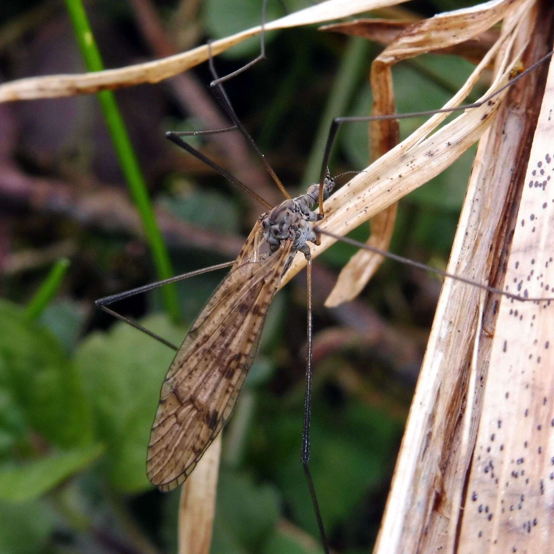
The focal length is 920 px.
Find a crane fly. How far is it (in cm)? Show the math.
Location: (226, 343)
Edge pixels: (153, 482), (328, 177)
Apparent span = √((328 − 153)² + (482 − 177)²) = 352 px
Physical span ≈ 2.2 cm
Distance = focal length × physical span / apparent span = 920 × 2.2 / 352 = 5.8 cm
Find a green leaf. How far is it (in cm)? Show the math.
Location: (126, 393)
Edge pixels: (121, 490), (129, 327)
Apparent span = √((129 − 121)² + (490 − 327)²) = 163 px
Physical span ≈ 1.1 cm
Distance = focal length × physical span / apparent span = 920 × 1.1 / 163 = 6.2 cm
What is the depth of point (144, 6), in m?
0.080
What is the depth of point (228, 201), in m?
0.078
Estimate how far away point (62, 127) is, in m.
0.083
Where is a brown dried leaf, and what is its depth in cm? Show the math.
Location: (407, 164)
Edge pixels: (281, 283), (513, 26)
Apparent span = √((513 − 281)² + (283 − 26)²) = 346 px
Physical span ≈ 1.9 cm
Distance = focal length × physical span / apparent span = 920 × 1.9 / 346 = 5.1 cm
